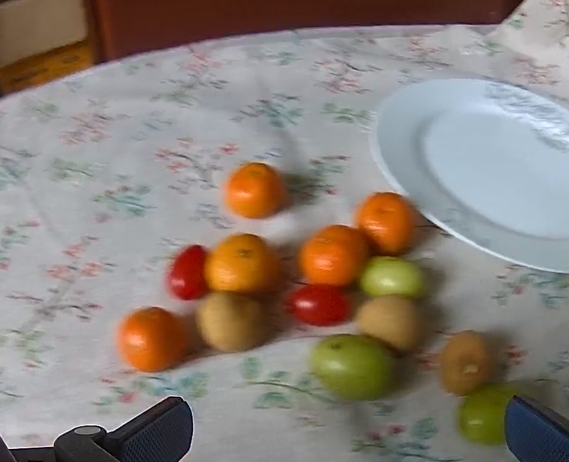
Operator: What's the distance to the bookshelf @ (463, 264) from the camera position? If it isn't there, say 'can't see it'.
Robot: can't see it
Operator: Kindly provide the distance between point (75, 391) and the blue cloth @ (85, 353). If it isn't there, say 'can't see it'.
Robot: can't see it
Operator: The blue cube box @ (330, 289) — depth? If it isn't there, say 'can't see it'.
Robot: can't see it
Operator: Where in the image can you see a bare white plate? If it isn't there, say 'can't see it'.
Robot: (513, 173)
Operator: Camera-to-point (407, 333) range?
Robot: 20.3 centimeters
